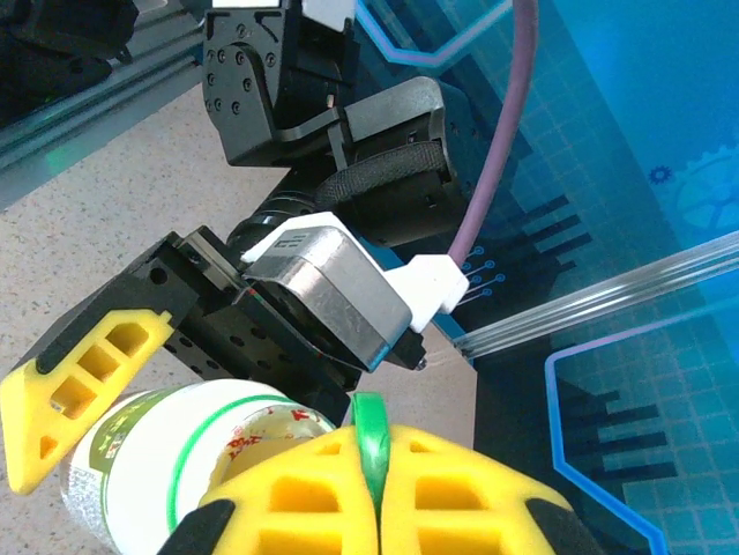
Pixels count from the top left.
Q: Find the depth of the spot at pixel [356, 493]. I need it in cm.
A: 6.4
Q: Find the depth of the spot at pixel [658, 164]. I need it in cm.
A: 65.1
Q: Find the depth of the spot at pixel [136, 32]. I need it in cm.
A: 55.5
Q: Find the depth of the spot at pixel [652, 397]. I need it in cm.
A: 64.9
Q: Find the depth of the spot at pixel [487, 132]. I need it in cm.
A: 67.1
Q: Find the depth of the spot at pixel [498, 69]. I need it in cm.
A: 61.3
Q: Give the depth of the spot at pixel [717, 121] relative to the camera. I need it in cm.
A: 60.0
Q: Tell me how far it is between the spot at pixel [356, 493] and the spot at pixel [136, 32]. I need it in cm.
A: 66.3
